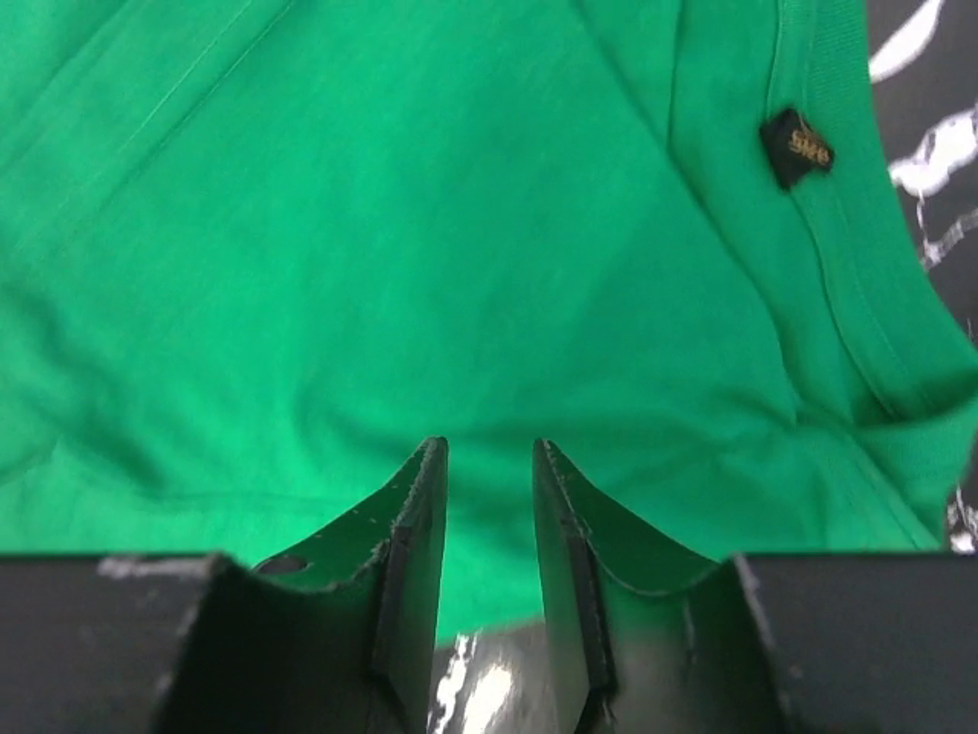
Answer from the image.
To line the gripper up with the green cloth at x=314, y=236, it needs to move 5 centimetres to the left.
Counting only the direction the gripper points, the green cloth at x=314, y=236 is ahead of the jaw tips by 5 centimetres.
